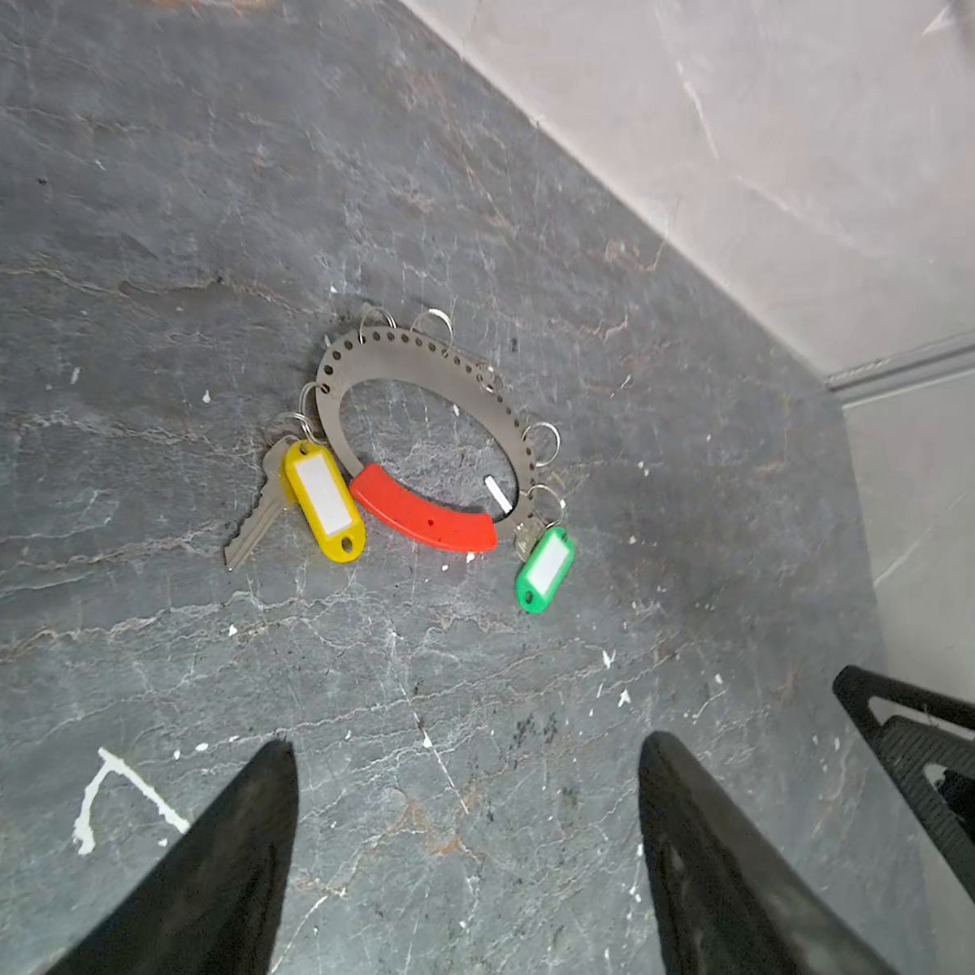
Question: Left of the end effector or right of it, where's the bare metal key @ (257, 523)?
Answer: left

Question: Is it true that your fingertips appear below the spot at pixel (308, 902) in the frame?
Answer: No.

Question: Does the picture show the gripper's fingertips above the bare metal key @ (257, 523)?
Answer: No.

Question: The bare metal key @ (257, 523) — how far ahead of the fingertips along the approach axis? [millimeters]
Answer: The bare metal key @ (257, 523) is 111 millimeters ahead.

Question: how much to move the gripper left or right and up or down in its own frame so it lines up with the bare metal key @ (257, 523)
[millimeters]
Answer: The alignment correction needed for the bare metal key @ (257, 523) in the end effector's frame is 77 millimeters to the left and 22 millimeters down.

